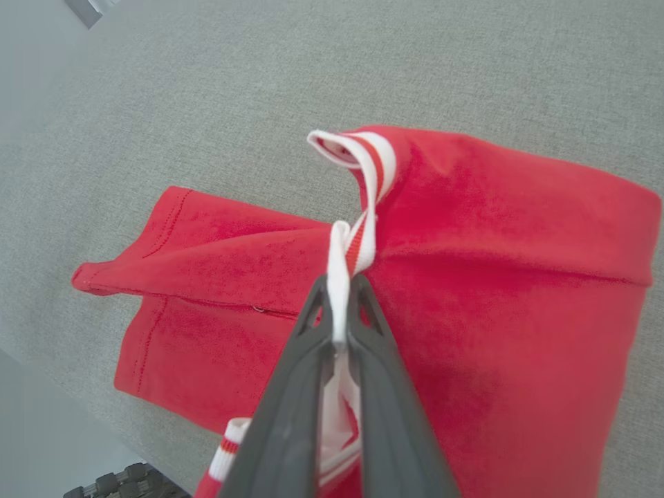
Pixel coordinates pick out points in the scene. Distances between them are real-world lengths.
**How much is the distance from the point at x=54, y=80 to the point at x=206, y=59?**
The distance from the point at x=54, y=80 to the point at x=206, y=59 is 230 millimeters.

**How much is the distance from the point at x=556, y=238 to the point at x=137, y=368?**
The distance from the point at x=556, y=238 to the point at x=137, y=368 is 242 millimeters.

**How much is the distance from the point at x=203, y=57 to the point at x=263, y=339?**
The distance from the point at x=203, y=57 to the point at x=263, y=339 is 272 millimeters.

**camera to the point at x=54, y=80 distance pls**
The distance between the lens and the point at x=54, y=80 is 401 millimeters.

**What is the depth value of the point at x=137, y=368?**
The camera is separated from the point at x=137, y=368 by 209 millimeters.

